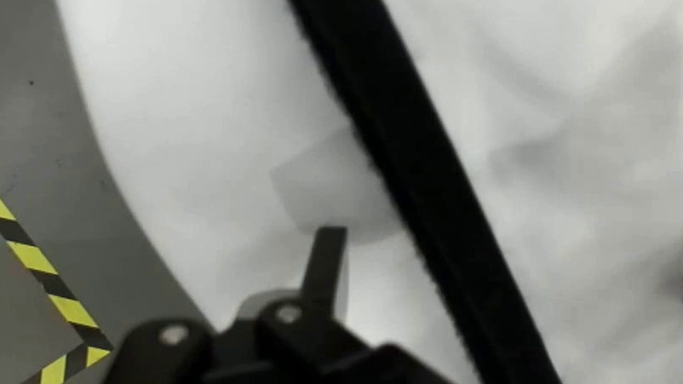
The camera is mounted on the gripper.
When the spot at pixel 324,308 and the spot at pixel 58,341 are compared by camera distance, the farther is the spot at pixel 58,341.
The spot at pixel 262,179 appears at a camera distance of sixteen centimetres.
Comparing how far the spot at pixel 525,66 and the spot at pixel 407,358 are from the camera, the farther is the spot at pixel 525,66.
